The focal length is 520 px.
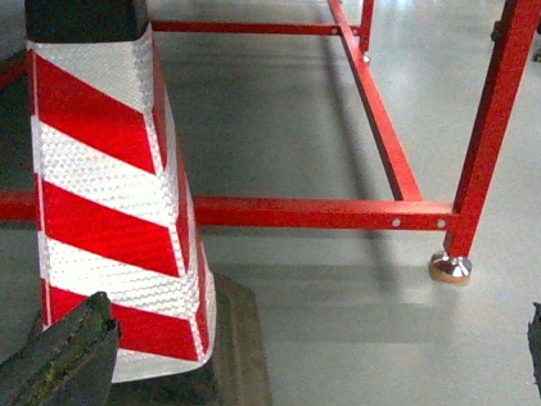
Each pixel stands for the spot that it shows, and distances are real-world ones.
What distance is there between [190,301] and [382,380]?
33.8cm

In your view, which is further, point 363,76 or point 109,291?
point 363,76

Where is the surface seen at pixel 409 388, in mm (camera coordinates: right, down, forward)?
(205, 274, 756)

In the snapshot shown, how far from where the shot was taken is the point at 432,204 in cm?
90.2

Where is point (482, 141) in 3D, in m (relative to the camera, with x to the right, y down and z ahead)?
(0.336, -0.097, 0.804)

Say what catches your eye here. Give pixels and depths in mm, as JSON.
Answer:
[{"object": "cone", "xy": [111, 171], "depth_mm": 521}]

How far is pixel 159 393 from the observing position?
26.05 inches

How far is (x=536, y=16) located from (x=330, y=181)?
610mm

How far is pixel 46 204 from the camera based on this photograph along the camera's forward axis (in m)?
0.53

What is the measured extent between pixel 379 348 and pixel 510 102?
17.03 inches

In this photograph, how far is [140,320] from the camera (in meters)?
0.60

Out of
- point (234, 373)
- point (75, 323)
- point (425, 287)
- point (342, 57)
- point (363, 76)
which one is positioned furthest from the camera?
point (342, 57)

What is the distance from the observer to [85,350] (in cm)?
8.7

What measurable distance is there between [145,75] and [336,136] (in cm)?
97.5

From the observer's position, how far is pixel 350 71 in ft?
6.28

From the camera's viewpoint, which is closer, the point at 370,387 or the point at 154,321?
the point at 154,321

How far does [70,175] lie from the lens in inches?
20.41

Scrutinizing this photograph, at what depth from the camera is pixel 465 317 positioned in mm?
873
